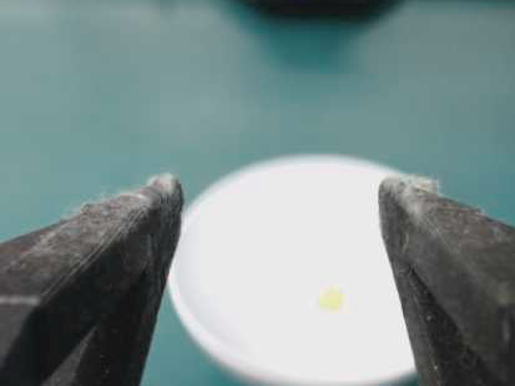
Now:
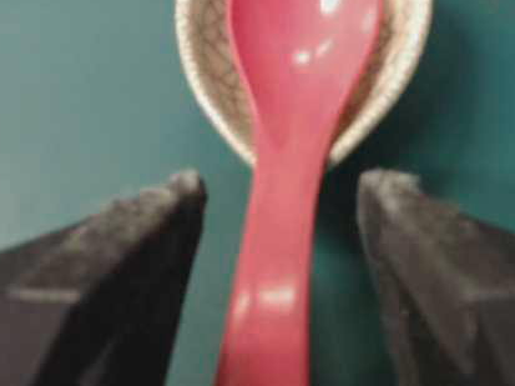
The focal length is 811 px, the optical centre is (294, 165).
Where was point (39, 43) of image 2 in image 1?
out of view
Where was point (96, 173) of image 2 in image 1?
out of view
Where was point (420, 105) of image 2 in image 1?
out of view
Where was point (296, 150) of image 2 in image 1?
out of view
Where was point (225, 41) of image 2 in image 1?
out of view
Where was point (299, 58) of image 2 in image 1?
out of view
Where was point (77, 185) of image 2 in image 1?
out of view
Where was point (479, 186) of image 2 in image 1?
out of view
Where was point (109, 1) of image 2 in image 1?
out of view
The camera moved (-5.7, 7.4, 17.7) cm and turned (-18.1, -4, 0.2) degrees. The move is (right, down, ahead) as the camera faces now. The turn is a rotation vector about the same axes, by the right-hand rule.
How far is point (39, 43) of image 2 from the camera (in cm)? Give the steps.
Same point in image 1: out of view, so can't triangulate
Depth ≈ 22.9 cm
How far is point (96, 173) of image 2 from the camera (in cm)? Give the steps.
Same point in image 1: out of view, so can't triangulate
Depth ≈ 20.5 cm
